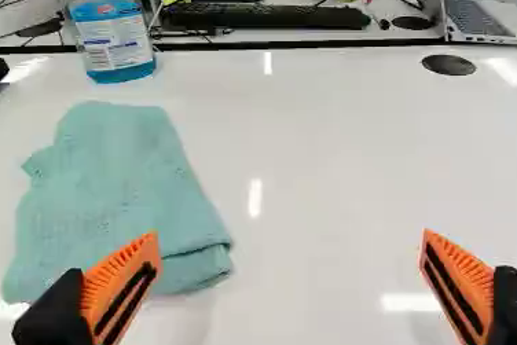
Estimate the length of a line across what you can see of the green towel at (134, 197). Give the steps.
Real size ≈ 16.0 cm
Opposite edges: (18, 204), (204, 193)
Size in pixels = √((204 - 18)² + (204 - 193)²) = 186 px
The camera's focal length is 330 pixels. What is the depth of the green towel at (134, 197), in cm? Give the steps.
Distance = focal length · real size / size in pixels = 330 · 16.0 / 186 = 28.4 cm
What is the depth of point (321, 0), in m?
0.898
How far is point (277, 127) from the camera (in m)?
0.428
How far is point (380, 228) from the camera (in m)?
0.290
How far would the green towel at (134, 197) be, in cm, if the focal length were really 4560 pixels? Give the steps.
Distance = focal length · real size / size in pixels = 4560 · 16.0 / 186 = 392.3 cm
